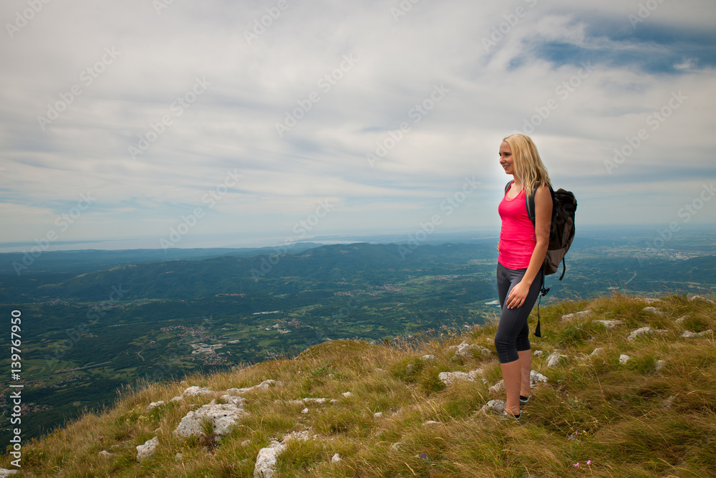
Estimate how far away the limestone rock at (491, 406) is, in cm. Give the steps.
Opposite edges: (481, 407), (505, 409)
Physical size ≈ 31.5 cm
Size in pixels = √((505 − 481)² + (409 − 407)²) = 24 px
Focal length ≈ 290 px
Distance from the camera = focal length × physical size / size in pixels = 290 × 31.5 / 24 = 380.6 cm
